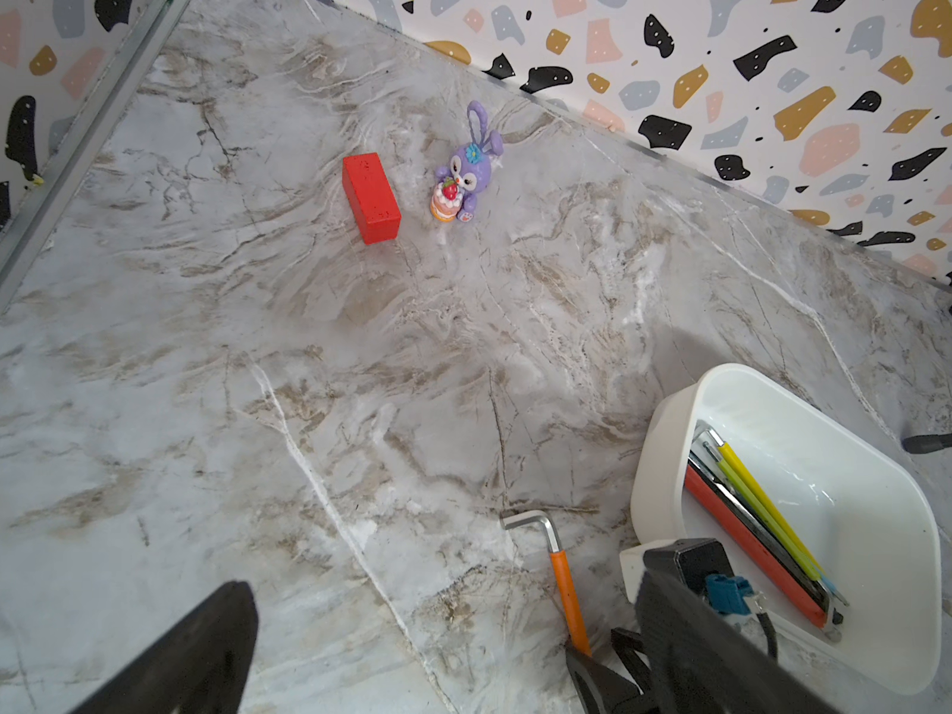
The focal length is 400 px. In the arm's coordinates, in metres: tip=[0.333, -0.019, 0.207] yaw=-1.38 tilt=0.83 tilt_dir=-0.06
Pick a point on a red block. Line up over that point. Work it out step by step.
Red block: at (365, 179)
Where the gripper would land: (372, 544)
Gap right in the picture ≈ -0.024 m
Gap up in the picture ≈ 0.250 m
Picture right, in the arm's axes = (cos(yaw), sin(yaw)) = (cos(-1.38), sin(-1.38)) = (0.190, -0.982)
Picture up, in the arm's axes = (-sin(yaw), cos(yaw)) = (0.982, 0.190)
Move = gap right × picture right + gap up × picture up = -0.024 × (0.190, -0.982) + 0.250 × (0.982, 0.190) = (0.241, 0.071) m
Target = tip + move = (0.333, -0.019) + (0.241, 0.071) = (0.574, 0.052) m
Distance to move = √(0.241² + 0.071²) = 0.251 m
Already lined up (within 0.02 m)? 0.251 ≥ 0.02, so no
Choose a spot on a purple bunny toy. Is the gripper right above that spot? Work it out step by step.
Purple bunny toy: at (463, 177)
Where the gripper would land: (372, 544)
Gap right in the picture ≈ 0.052 m
Gap up in the picture ≈ 0.260 m
Picture right, in the arm's axes = (cos(yaw), sin(yaw)) = (cos(-1.38), sin(-1.38)) = (0.190, -0.982)
Picture up, in the arm's axes = (-sin(yaw), cos(yaw)) = (0.982, 0.190)
Move = gap right × picture right + gap up × picture up = 0.052 × (0.190, -0.982) + 0.260 × (0.982, 0.190) = (0.265, -0.002) m
Target = tip + move = (0.333, -0.019) + (0.265, -0.002) = (0.598, -0.021) m
Distance to move = √(0.265² + (-0.002)²) = 0.265 m
Lined up (within 0.02 m)? 0.265 ≥ 0.02, so no
